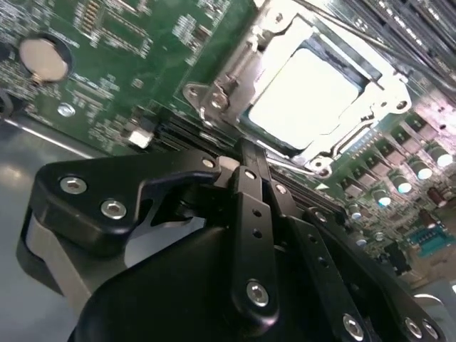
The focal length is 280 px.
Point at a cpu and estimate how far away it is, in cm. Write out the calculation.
Location: (303, 90)
Opposite edges: (277, 137), (332, 66)
Size in the image = sqrt((332 - 277)**2 + (137 - 66)**2) = 90 px
Real size ~ 4.4 cm
Distance = focal length * real size / size in the image = 280 * 4.4 / 90 = 13.7 cm
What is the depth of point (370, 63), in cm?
13.5
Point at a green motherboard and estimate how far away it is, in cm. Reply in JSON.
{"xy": [106, 92], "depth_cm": 14.7}
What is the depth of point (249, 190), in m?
0.107
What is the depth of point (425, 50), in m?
0.131
